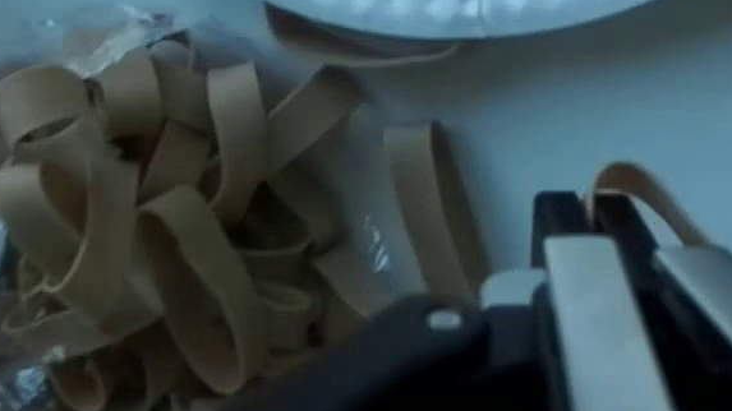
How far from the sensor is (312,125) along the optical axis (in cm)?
23.3

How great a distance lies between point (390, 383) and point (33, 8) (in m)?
0.228

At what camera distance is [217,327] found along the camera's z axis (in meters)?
0.246

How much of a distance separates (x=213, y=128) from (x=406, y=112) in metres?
0.048

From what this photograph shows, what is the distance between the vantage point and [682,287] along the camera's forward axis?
0.129m

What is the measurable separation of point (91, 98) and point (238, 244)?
5.3cm

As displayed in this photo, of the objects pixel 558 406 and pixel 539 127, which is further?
pixel 539 127

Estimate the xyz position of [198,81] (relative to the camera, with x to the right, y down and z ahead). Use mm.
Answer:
(-42, -31, 234)

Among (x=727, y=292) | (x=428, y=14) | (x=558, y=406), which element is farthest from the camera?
(x=428, y=14)

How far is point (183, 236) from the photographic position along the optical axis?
0.232 metres

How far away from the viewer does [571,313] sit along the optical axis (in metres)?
0.115

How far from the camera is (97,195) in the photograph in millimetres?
227

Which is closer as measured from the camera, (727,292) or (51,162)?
(727,292)

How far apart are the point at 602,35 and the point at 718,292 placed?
0.080m

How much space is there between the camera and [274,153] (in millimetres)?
236

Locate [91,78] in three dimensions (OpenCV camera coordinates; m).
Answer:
(-0.068, -0.032, 0.235)

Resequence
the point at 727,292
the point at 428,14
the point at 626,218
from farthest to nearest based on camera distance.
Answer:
1. the point at 428,14
2. the point at 626,218
3. the point at 727,292

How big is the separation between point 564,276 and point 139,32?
0.157 metres

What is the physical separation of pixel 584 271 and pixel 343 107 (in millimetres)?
113

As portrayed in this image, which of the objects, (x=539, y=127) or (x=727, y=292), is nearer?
(x=727, y=292)

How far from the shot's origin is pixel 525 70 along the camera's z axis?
0.671 feet

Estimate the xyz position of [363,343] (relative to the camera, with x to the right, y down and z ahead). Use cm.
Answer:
(0.0, 1.6, 11.4)

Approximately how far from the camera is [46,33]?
274 mm
